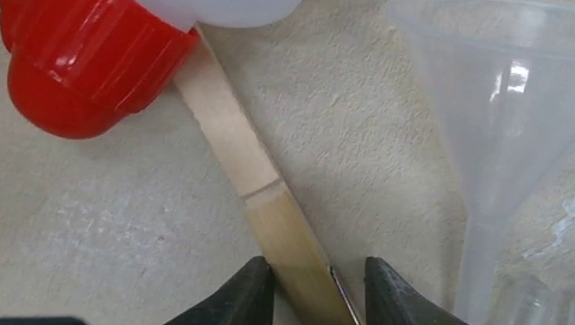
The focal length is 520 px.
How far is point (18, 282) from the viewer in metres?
0.16

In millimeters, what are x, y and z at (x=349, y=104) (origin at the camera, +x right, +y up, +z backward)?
(18, 17, -146)

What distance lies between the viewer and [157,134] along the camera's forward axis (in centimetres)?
15.3

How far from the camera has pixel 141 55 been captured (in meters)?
0.11

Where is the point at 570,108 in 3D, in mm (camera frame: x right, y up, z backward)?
(78, 15, -136)

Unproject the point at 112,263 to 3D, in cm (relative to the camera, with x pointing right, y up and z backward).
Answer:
(-5.2, -3.0, -16.0)

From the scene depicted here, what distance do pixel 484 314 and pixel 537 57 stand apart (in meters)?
0.08

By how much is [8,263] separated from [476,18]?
15.5cm

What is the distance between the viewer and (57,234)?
161 mm

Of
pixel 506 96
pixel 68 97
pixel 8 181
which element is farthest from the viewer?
pixel 8 181

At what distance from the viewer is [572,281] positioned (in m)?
0.15

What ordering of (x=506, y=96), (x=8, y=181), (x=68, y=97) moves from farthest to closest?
1. (x=8, y=181)
2. (x=506, y=96)
3. (x=68, y=97)

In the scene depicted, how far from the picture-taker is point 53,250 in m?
0.16

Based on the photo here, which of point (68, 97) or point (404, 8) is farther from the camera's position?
point (404, 8)

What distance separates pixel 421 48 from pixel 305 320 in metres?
0.08

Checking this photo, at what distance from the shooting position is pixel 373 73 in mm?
144

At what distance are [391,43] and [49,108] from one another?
87mm

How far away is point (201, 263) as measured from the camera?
0.16 m

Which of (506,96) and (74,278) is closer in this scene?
(506,96)

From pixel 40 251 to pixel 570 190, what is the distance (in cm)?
15.8

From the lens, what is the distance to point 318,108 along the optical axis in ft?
0.48

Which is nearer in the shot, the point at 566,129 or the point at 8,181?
the point at 566,129

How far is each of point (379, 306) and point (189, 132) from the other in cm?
7.4
